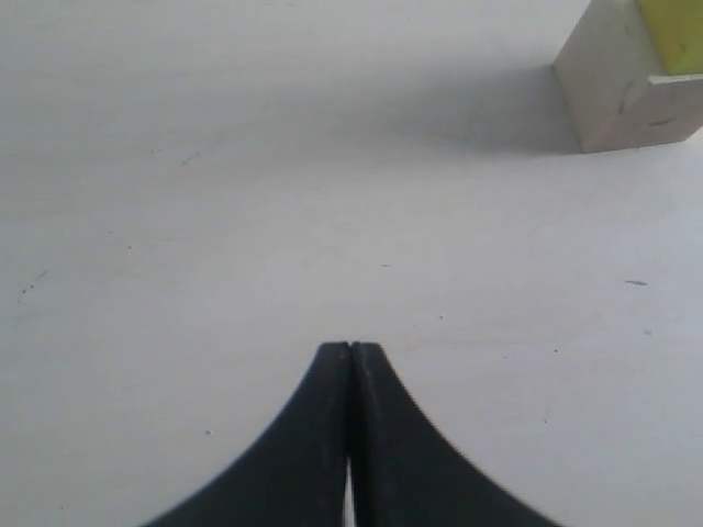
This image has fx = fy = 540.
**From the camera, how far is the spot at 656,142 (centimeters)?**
39.3 cm

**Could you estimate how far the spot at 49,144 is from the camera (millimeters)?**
364 mm

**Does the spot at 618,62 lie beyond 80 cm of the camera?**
no

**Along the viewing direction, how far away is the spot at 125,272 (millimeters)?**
336 mm

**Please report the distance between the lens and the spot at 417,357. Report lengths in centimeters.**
33.0 cm

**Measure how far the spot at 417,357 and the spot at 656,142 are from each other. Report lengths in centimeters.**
23.7 cm

